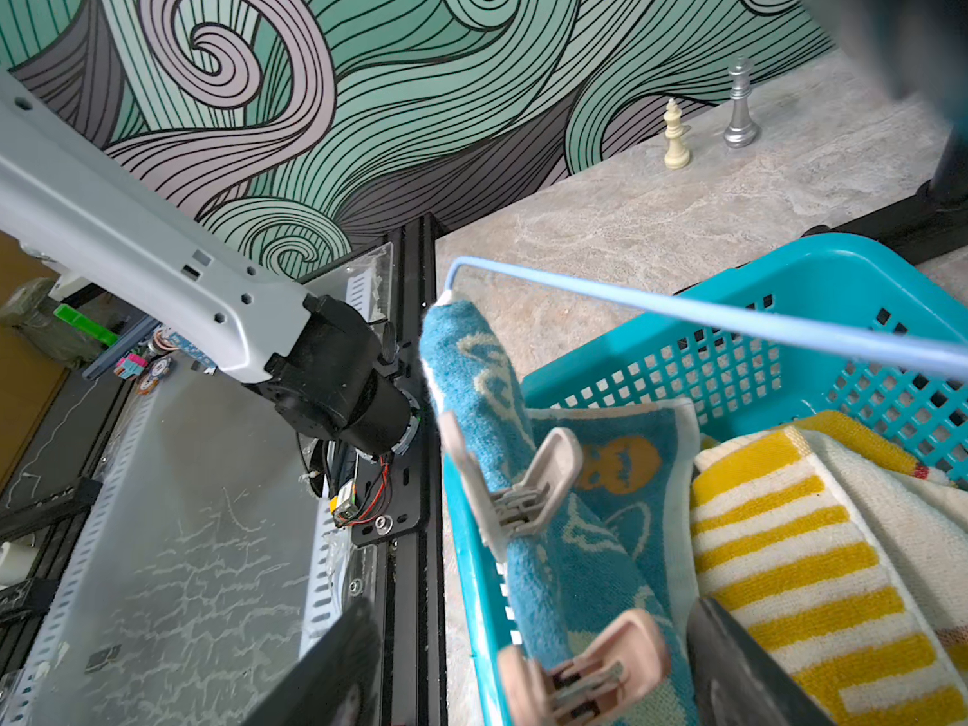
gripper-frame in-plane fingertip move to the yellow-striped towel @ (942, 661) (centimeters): right: 14.8 / down: 6.6
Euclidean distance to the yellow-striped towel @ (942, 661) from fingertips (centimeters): 16.6
